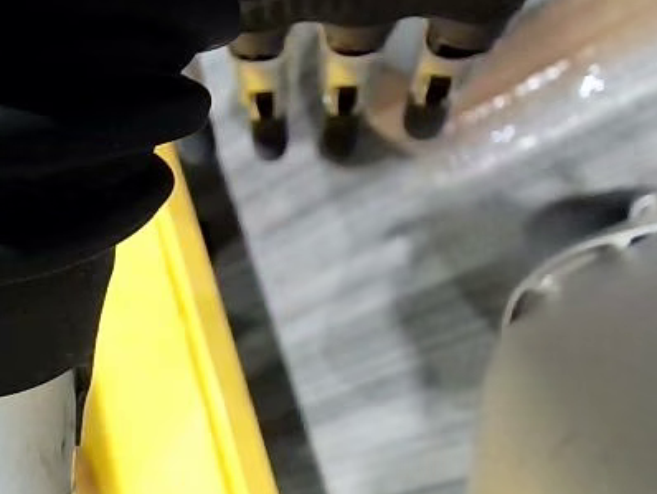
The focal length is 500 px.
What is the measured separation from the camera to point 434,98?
164 mm

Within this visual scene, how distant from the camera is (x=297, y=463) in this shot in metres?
0.676

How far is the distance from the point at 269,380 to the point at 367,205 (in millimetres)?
272

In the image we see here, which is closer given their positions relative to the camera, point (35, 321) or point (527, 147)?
point (35, 321)

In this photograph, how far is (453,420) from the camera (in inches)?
23.81

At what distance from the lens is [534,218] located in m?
0.561

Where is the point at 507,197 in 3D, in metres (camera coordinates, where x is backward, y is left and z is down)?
(-0.570, -0.196, -0.056)

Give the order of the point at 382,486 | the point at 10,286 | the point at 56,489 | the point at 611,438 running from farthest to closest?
the point at 382,486, the point at 611,438, the point at 56,489, the point at 10,286

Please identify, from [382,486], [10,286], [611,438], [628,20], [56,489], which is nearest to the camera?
[10,286]

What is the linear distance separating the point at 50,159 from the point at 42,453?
4.9cm

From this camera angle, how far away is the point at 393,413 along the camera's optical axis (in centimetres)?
63.0

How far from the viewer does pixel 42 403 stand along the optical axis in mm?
70

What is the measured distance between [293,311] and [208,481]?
234mm

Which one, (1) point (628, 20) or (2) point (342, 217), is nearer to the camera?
(1) point (628, 20)

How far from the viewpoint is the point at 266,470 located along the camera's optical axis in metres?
0.598

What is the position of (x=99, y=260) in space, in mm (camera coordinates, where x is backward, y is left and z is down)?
(-68, 32, 2)

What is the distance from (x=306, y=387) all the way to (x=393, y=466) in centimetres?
13.9

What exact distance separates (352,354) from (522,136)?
32.4 centimetres

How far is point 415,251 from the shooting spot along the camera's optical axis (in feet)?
2.013

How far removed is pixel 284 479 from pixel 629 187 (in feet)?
1.757

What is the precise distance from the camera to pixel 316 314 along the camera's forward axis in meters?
0.664

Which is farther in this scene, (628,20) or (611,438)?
(628,20)

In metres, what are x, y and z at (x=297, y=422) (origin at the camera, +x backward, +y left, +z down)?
(-0.675, 0.041, 0.230)
